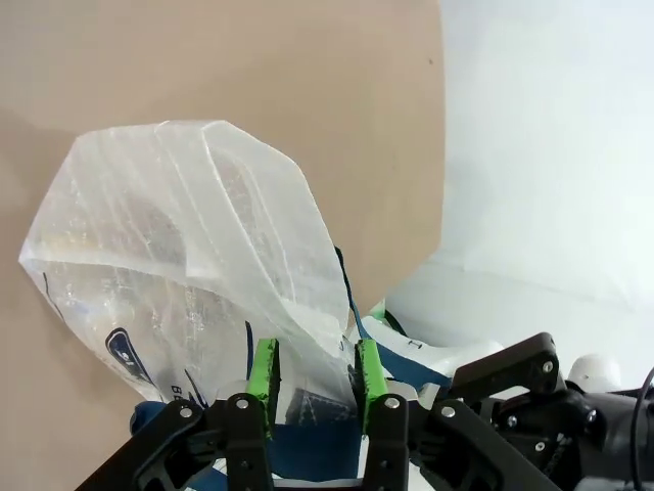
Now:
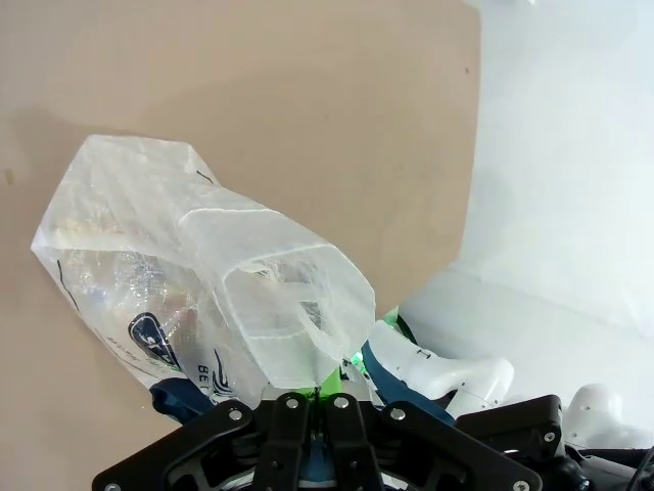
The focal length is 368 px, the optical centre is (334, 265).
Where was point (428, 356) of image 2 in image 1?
[420, 346]
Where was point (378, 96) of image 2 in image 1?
[347, 91]
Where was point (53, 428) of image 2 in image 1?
[52, 441]
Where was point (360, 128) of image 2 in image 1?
[331, 123]
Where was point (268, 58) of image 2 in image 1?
[238, 60]
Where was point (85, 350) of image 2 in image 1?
[78, 358]
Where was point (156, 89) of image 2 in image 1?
[133, 95]
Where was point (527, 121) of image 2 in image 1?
[496, 108]
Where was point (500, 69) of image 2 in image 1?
[465, 59]
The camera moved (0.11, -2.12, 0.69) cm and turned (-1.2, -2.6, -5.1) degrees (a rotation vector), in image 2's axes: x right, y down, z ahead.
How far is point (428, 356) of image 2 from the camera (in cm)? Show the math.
In image 1: (420, 346)
Lens distortion: small
Without the rotation = (420, 346) rotated by (1.2, 2.6, 5.1) degrees = (430, 347)
Parallax in y = 347 - 356 = -9 px, too small to triangulate
Estimated depth ≈ 88.2 cm
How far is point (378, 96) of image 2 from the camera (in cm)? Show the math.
In image 1: (347, 91)
Lens distortion: too large to triangulate
Estimated depth ≈ 47.8 cm
